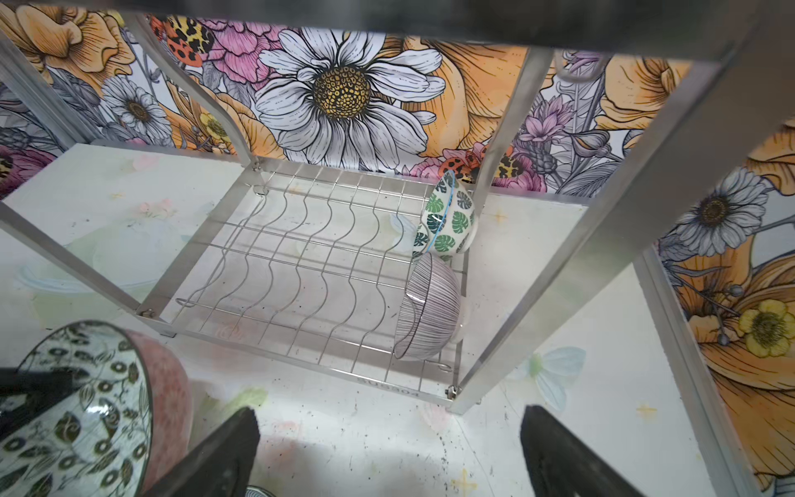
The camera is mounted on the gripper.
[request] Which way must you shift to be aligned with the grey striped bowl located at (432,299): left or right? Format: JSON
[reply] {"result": "right"}
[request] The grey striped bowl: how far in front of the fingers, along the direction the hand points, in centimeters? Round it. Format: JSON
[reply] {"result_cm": 15}
